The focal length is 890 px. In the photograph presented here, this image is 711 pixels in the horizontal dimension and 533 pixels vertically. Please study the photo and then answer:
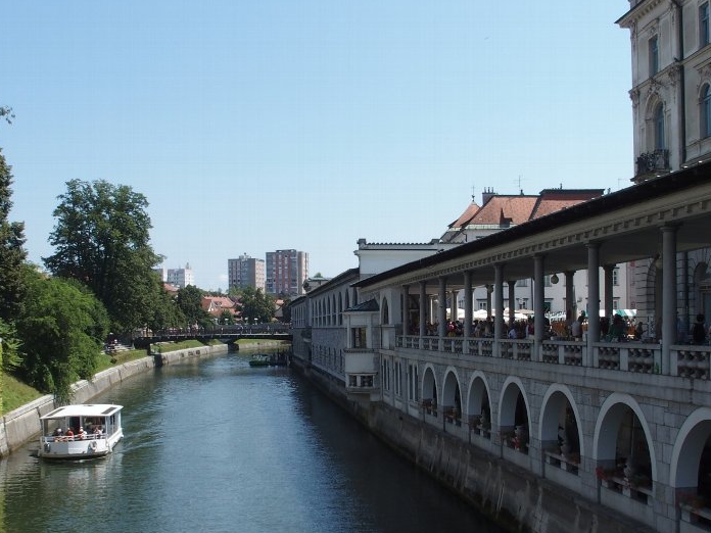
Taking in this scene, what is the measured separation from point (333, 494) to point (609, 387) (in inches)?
557

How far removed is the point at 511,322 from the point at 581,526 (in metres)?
12.1

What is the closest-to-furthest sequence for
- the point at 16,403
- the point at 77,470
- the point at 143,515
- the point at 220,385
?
the point at 143,515 < the point at 77,470 < the point at 16,403 < the point at 220,385

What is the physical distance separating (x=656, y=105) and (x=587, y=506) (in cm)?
1997

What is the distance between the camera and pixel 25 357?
47.0 meters

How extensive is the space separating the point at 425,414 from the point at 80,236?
51.6 m

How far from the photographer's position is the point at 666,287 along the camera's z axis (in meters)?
16.4

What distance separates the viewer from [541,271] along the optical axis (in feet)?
77.0

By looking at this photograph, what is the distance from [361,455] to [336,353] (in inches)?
1037

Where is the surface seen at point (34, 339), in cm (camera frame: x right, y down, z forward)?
(-1660, 383, 4704)

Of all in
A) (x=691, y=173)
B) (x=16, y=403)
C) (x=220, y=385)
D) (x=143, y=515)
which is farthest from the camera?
(x=220, y=385)

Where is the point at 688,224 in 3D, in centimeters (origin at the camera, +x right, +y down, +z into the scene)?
(681, -86, 1808)

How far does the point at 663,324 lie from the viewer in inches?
629

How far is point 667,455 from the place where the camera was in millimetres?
15647

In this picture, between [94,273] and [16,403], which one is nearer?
[16,403]

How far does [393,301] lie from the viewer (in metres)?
44.3

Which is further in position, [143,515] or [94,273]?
[94,273]

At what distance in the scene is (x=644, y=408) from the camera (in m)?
16.7

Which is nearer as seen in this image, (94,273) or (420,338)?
(420,338)

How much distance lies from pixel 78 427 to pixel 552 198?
33.3 meters

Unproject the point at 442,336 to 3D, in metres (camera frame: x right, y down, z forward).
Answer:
(3.20, 2.56, 32.41)

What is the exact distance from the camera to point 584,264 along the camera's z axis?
2912 cm

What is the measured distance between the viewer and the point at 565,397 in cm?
2173
